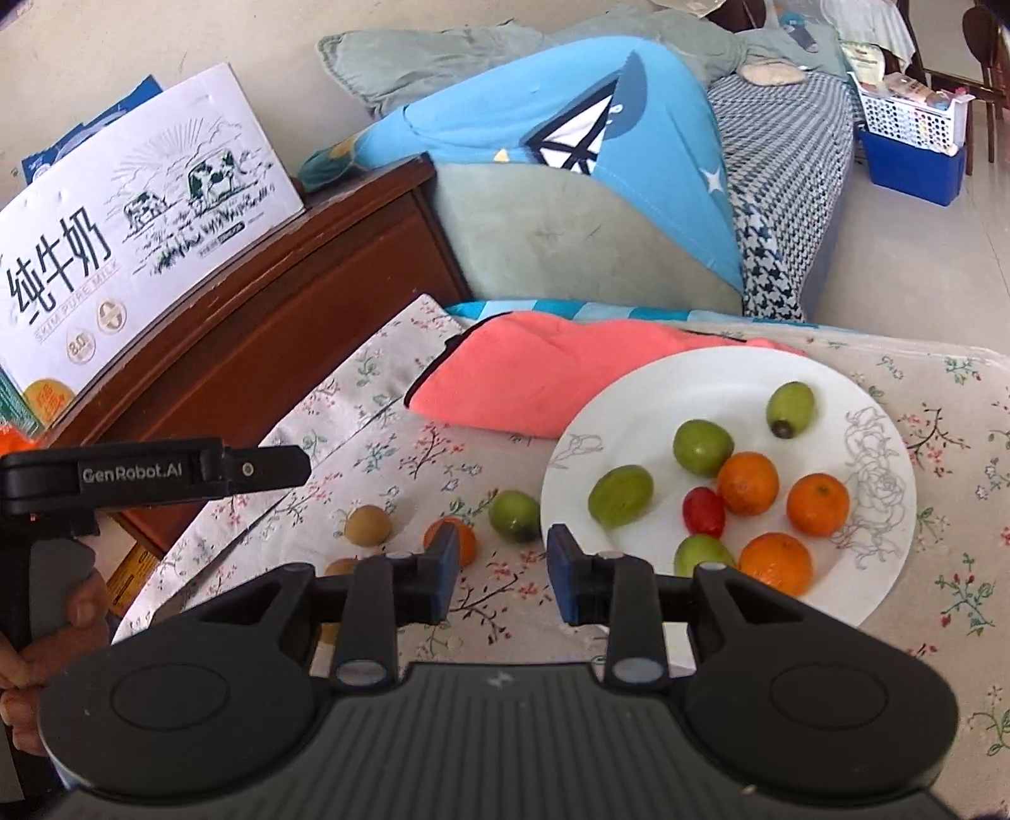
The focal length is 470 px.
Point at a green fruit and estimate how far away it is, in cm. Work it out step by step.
Pixel: (515, 516)
Edge pixels: (512, 489), (515, 542)
Size in pixels = sqrt((515 - 512)^2 + (542 - 489)^2) = 53 px
Real size ≈ 3.0 cm
Distance = focal length * real size / size in pixels = 470 * 3.0 / 53 = 26.6 cm
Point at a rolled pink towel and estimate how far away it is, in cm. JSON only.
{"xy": [505, 373], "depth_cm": 34.6}
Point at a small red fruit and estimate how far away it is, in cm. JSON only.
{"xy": [704, 509], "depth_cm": 20.6}
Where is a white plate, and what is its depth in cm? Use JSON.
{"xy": [884, 505], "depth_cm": 17.1}
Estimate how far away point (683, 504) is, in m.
0.220
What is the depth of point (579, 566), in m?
0.101
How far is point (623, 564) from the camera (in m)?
0.094
